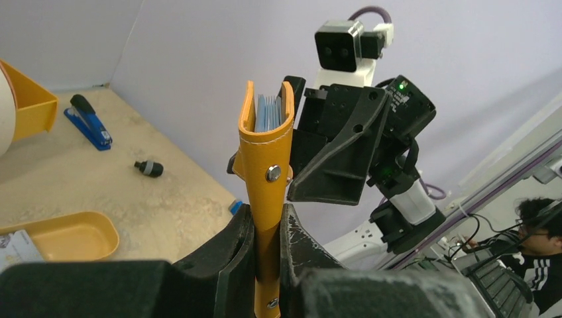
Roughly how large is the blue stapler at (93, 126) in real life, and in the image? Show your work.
Physical span ≈ 14.5 cm
Edges: (70, 101), (111, 144)
Span in the image = √((111 − 70)² + (144 − 101)²) = 59 px
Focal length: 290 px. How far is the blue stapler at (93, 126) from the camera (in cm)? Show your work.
Distance from the camera = focal length × physical span ÷ span in the image = 290 × 14.5 ÷ 59 = 71.3 cm
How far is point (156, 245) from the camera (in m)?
0.61
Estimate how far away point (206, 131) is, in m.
0.88
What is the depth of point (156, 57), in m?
0.85
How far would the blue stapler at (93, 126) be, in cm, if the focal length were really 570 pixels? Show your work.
Distance from the camera = focal length × physical span ÷ span in the image = 570 × 14.5 ÷ 59 = 140.1 cm
